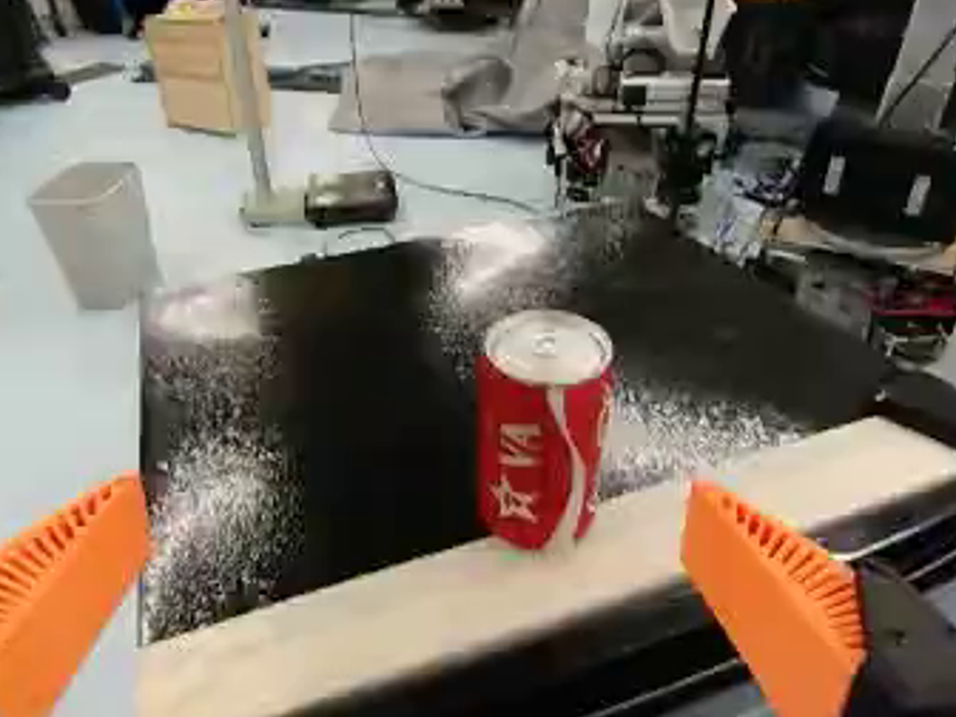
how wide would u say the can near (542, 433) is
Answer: around 5.7 centimeters
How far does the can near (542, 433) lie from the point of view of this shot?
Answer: around 28.7 centimeters
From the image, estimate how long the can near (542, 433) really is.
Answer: around 11.3 centimeters
